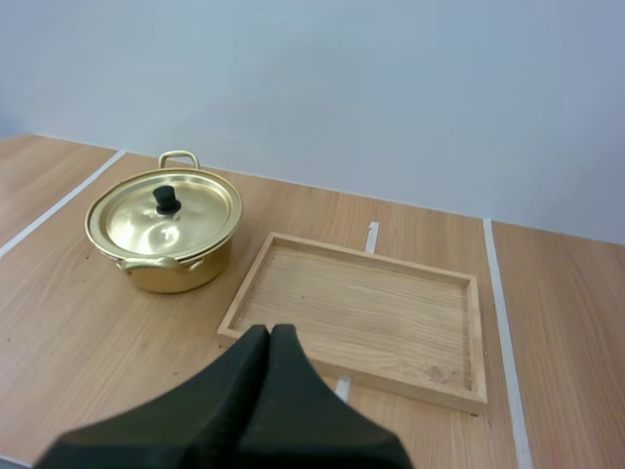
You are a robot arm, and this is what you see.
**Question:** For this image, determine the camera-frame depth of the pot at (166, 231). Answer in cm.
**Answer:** Roughly 40.6 cm from the viewpoint.

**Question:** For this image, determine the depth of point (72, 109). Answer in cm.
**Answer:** Roughly 62.1 cm from the viewpoint.

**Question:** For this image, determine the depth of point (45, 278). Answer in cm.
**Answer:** Roughly 44.1 cm from the viewpoint.

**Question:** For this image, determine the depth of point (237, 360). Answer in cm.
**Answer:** Roughly 8.8 cm from the viewpoint.

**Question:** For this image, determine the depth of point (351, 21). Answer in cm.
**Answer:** Roughly 43.8 cm from the viewpoint.

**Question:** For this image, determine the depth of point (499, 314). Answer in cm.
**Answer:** Roughly 44.0 cm from the viewpoint.

